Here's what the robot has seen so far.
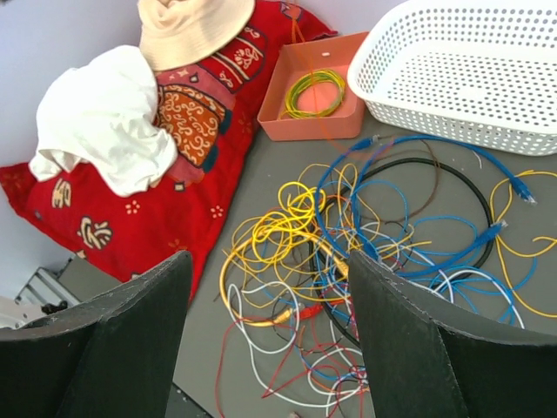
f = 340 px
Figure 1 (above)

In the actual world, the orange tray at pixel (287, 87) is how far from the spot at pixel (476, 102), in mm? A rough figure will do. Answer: 357mm.
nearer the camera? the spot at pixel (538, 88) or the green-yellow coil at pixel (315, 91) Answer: The spot at pixel (538, 88).
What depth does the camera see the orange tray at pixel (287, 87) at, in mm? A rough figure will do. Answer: 719mm.
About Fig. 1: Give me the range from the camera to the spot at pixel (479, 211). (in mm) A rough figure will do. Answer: 466mm.
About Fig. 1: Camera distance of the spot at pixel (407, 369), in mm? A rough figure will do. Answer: 84mm.
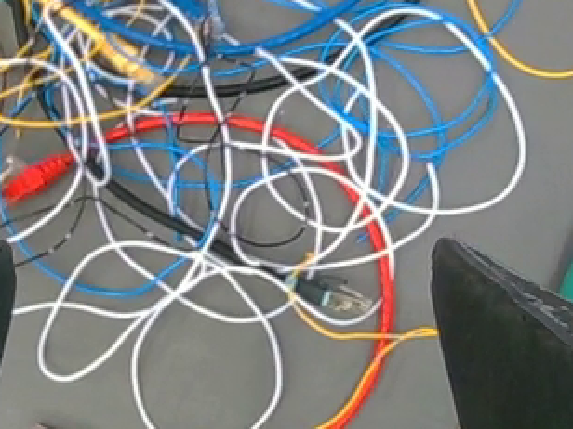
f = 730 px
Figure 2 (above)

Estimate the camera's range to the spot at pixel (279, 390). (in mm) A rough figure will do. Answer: 362mm.
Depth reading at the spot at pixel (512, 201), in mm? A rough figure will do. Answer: 381mm.
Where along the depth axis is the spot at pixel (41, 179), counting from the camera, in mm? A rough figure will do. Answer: 377mm.
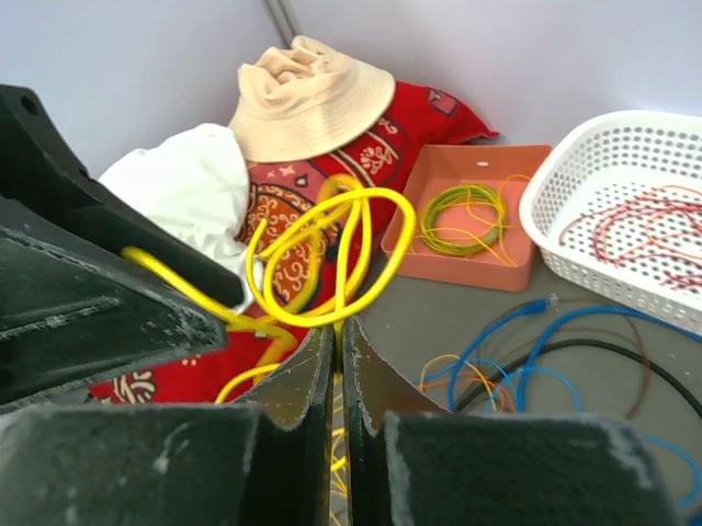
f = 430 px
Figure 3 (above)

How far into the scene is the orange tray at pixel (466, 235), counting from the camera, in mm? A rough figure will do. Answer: 603mm.
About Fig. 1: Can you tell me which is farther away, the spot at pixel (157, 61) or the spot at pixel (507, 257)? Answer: The spot at pixel (157, 61).
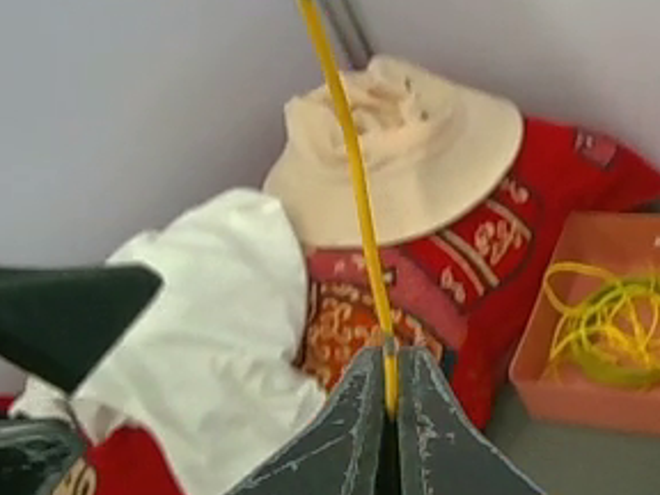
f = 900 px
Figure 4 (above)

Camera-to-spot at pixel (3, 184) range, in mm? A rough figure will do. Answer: 832mm.
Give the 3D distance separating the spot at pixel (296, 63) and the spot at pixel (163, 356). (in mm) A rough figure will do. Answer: 441mm.
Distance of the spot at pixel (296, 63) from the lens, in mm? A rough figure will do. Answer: 1019mm.
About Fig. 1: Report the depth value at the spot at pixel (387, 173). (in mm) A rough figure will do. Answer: 547mm.
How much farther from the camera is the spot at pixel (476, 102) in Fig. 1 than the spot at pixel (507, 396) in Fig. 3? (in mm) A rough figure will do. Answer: 81mm.
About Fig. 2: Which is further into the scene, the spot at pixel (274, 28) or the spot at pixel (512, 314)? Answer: The spot at pixel (274, 28).
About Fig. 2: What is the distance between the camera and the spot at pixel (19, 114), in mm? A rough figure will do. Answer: 395mm.
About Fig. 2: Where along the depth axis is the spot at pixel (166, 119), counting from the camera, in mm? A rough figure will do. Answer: 388mm.
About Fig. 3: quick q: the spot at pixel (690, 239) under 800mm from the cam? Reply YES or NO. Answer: YES.
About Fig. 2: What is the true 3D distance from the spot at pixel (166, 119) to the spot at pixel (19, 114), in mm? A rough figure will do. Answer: 85mm.
